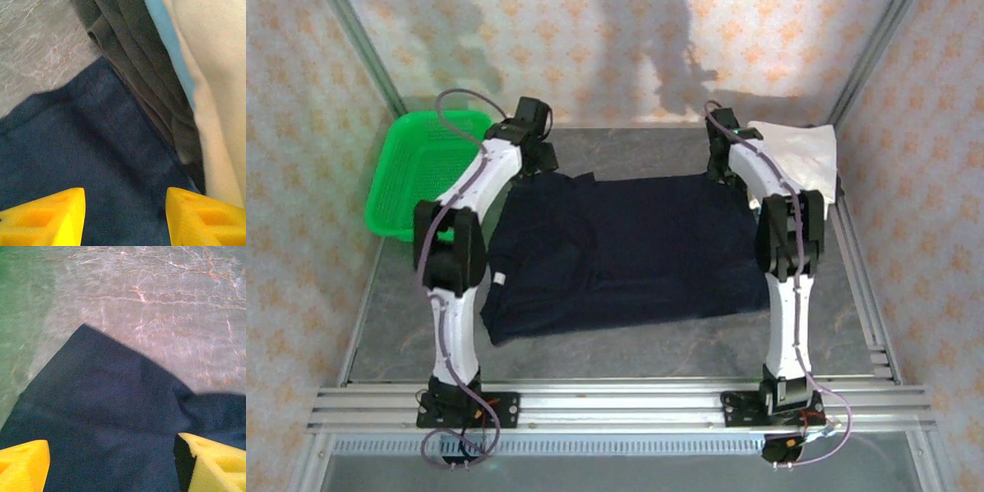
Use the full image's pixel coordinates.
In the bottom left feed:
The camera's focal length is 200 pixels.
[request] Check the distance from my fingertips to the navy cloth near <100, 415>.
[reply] 112 mm
